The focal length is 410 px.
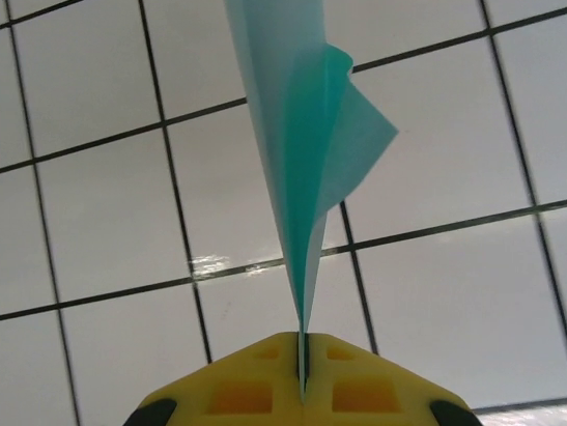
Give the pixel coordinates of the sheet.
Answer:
(300, 140)

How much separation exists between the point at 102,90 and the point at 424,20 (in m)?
0.208

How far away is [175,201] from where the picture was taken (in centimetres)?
26.0

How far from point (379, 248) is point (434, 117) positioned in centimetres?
7.9

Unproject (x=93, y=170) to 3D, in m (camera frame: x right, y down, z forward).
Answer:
(-0.126, -0.028, 0.274)

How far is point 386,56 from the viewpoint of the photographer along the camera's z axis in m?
0.230

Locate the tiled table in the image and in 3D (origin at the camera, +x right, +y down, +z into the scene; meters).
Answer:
(465,296), at (0.099, 0.046, 0.220)

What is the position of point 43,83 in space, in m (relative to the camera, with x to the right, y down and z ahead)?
(-0.166, -0.089, 0.284)

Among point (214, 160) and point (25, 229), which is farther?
point (25, 229)

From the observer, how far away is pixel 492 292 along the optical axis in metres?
0.217

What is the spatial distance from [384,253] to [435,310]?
1.64 inches

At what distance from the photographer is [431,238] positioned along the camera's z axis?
224 millimetres

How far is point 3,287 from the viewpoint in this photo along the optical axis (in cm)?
29.0

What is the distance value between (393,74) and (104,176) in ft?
0.635

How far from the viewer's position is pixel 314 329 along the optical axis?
0.784ft

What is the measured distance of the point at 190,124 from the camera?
25.8cm

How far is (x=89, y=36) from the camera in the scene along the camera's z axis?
276mm

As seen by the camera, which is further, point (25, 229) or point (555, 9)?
point (25, 229)
